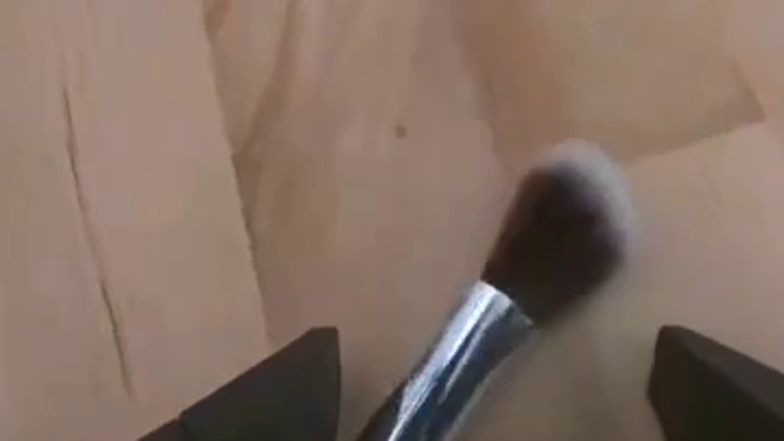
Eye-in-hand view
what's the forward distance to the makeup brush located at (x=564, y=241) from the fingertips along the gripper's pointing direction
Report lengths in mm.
The makeup brush located at (x=564, y=241) is 7 mm ahead.
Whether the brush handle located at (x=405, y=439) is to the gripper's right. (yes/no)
No.
